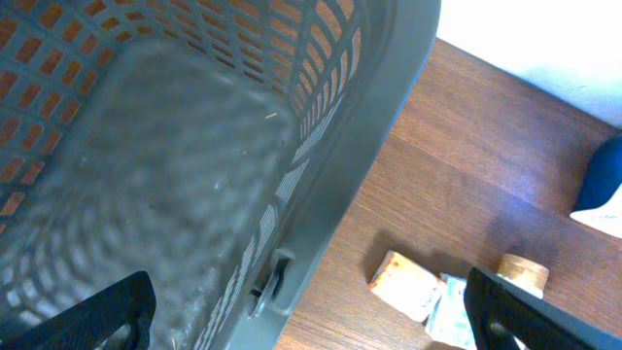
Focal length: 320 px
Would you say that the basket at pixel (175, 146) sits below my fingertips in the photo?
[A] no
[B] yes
A
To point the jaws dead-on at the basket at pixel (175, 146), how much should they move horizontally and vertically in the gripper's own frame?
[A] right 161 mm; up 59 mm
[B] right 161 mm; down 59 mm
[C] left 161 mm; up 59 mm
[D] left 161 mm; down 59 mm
D
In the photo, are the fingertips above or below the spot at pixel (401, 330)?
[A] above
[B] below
A
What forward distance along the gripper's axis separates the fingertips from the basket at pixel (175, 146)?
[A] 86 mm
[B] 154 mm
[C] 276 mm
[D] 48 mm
C
